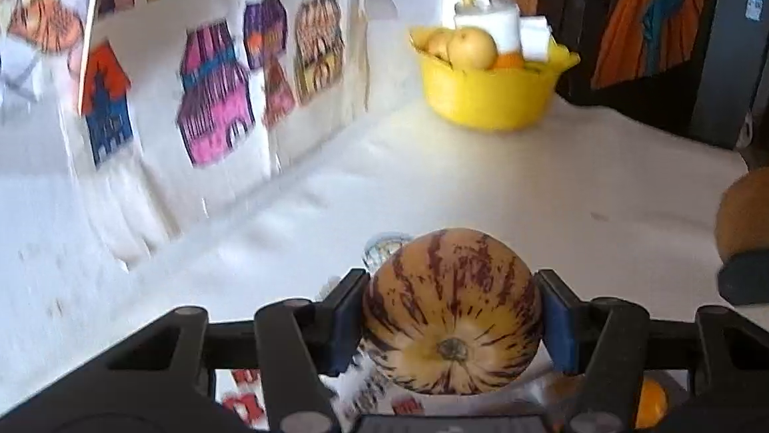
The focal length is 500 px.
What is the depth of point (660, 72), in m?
1.27
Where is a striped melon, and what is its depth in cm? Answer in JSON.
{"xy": [452, 308], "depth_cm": 11.9}
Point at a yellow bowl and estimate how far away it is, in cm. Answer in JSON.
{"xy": [500, 100], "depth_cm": 57.8}
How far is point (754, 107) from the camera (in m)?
2.20
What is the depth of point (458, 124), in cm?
63.5
